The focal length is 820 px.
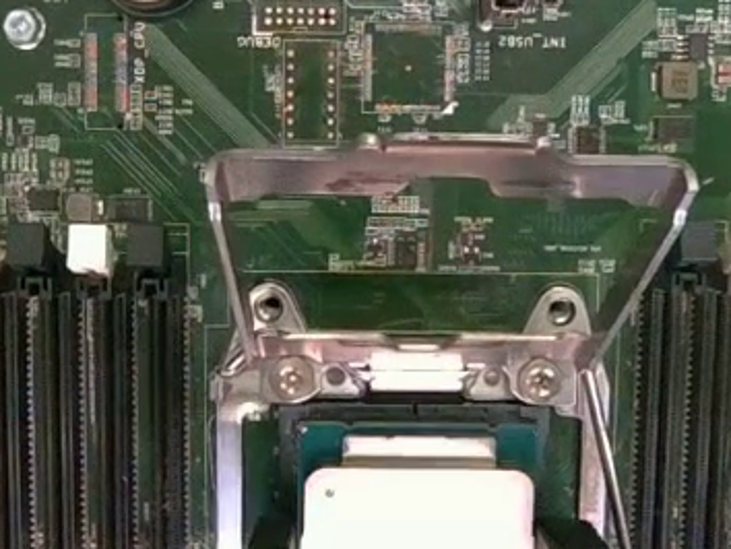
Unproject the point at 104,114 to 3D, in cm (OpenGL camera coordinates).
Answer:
(-5.0, 3.1, -15.4)

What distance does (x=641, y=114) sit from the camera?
156mm

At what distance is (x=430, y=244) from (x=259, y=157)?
0.065 metres

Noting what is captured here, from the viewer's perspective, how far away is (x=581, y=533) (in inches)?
5.77

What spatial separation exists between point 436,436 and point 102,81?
0.093 metres

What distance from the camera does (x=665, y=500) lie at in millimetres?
162

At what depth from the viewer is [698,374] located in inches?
6.25

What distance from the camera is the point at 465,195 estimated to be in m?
0.157

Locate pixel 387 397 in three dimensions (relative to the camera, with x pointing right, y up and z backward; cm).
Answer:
(0.4, -2.3, -15.9)

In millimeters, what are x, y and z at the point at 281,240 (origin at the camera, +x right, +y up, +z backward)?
(-16, 7, -158)

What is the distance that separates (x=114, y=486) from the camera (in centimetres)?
16.1

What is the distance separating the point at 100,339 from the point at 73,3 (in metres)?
0.064

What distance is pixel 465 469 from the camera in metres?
0.153

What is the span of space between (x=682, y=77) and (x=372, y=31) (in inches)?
2.34

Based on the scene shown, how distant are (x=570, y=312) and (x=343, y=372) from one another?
4.5 cm

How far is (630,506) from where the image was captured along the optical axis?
163 mm

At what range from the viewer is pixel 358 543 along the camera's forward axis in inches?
6.05
